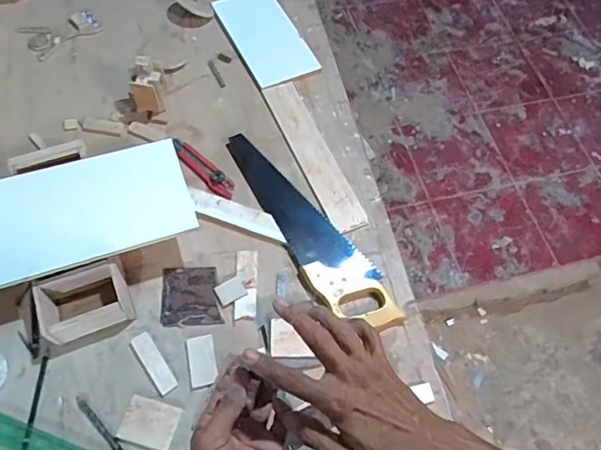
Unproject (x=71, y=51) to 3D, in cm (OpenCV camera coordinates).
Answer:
(-43.9, -33.4, 92.2)

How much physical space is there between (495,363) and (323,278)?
91.1cm

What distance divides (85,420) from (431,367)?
0.481 meters

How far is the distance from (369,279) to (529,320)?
0.973 m

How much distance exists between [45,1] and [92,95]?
0.273m

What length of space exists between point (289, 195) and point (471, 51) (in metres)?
1.456

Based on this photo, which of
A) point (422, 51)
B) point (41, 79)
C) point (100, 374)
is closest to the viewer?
point (100, 374)

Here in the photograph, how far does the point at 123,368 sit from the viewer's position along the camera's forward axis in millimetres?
667

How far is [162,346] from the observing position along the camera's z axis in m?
0.685

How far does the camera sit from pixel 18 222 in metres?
0.694

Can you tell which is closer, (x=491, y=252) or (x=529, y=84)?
(x=491, y=252)

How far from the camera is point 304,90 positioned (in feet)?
3.060

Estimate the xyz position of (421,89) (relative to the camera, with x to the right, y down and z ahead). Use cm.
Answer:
(44.8, -50.2, 178.4)

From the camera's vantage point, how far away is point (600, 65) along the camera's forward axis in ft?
6.383

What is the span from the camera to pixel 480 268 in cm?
142.7

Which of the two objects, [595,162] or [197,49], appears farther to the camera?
[595,162]

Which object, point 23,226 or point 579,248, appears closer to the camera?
point 23,226

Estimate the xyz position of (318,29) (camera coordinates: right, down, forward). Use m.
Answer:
(0.039, -0.416, 1.021)

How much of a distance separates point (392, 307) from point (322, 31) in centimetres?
61.3

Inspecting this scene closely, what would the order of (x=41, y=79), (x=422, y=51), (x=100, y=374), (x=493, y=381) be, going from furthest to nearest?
(x=422, y=51), (x=493, y=381), (x=41, y=79), (x=100, y=374)

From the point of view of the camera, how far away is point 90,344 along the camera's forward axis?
2.243 feet

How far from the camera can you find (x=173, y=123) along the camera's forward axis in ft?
2.843

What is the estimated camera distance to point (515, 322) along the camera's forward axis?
4.831 feet
